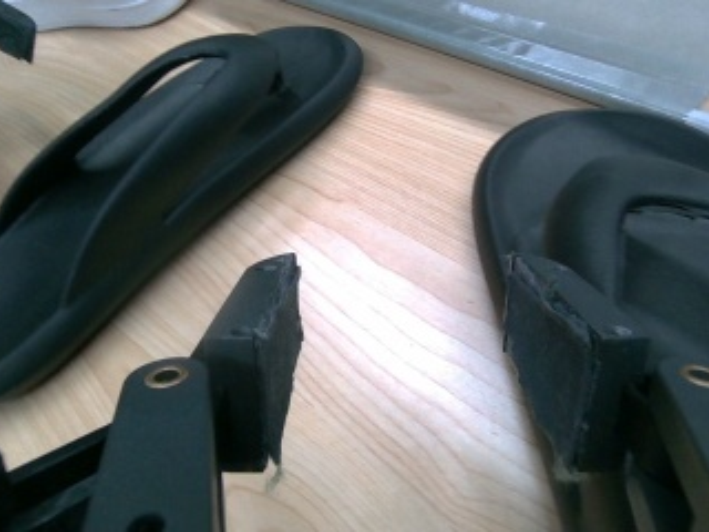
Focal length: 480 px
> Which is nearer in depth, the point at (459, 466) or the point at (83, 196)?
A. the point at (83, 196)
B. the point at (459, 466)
B
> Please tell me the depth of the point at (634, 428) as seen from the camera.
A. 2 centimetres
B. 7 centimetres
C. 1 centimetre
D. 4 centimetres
B
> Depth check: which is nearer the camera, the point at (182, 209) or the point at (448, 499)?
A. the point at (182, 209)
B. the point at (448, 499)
B
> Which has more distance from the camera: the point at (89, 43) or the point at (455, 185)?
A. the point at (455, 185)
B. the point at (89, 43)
B
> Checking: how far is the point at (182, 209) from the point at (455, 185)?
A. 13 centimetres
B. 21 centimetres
A
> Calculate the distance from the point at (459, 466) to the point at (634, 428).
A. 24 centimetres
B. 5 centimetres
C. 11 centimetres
C
